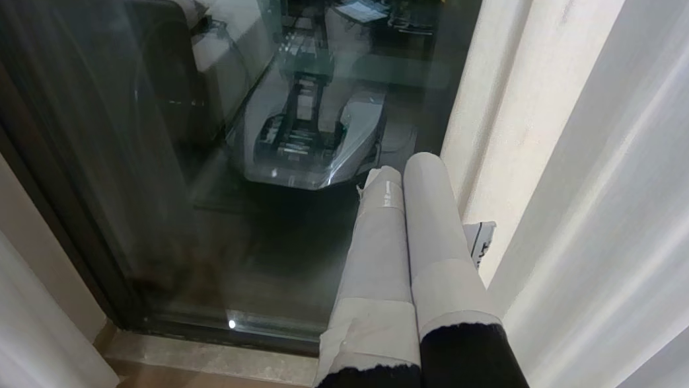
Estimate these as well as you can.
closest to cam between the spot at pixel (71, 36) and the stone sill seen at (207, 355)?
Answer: the spot at pixel (71, 36)
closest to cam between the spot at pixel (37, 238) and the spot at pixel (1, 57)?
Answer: the spot at pixel (1, 57)
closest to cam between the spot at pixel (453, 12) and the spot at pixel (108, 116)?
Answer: the spot at pixel (453, 12)
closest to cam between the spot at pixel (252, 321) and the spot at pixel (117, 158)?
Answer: the spot at pixel (117, 158)
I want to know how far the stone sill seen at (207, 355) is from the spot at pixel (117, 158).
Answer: approximately 685 millimeters
